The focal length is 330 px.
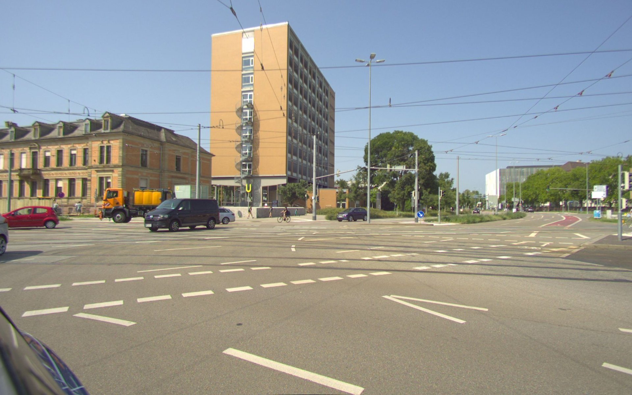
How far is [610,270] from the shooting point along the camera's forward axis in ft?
27.4

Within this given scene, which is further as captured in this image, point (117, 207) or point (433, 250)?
point (117, 207)

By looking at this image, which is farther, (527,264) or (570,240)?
(570,240)

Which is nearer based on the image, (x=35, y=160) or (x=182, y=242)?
(x=182, y=242)

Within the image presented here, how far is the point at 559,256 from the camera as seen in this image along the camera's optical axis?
1075cm

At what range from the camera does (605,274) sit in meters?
7.72

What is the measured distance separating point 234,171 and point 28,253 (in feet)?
197

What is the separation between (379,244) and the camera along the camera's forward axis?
45.7ft

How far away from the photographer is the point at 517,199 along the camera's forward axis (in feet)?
253

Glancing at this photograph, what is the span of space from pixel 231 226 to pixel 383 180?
190 feet

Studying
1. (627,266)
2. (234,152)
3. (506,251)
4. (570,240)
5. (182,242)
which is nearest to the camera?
(627,266)

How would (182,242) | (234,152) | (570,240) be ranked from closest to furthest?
(182,242), (570,240), (234,152)

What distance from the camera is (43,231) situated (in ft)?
65.9

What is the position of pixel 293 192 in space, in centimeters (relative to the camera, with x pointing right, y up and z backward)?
(-351, 85, -6437)

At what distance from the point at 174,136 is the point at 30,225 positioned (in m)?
38.8

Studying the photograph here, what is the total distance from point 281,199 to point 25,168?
4279 cm

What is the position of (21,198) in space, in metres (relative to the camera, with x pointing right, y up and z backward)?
(-44.14, -0.37, -50.10)

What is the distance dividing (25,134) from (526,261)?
2687 inches

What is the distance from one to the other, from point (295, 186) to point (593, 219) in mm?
45062

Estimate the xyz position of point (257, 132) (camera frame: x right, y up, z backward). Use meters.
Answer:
(-11.22, 12.99, -68.52)

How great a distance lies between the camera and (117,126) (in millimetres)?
45354

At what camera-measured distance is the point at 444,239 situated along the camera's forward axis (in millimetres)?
16320

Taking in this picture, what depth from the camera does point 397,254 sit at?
11.0 meters
